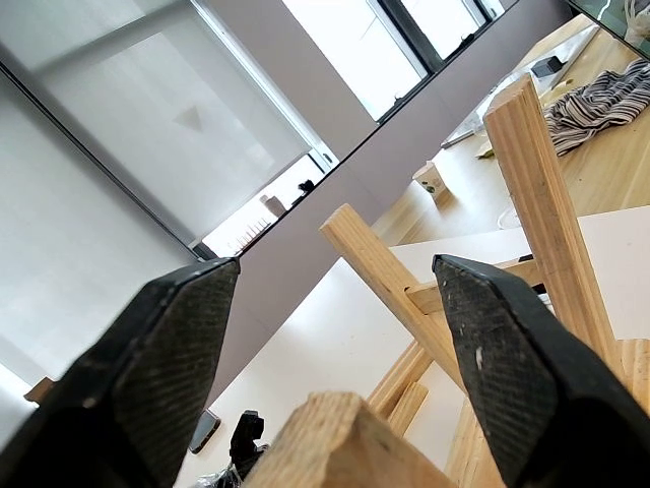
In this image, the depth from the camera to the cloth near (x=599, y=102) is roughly 564 mm.
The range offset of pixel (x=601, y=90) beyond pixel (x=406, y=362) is 199 mm.
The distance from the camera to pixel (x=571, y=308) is 180 mm.
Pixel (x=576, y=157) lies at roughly 543 mm from the camera.
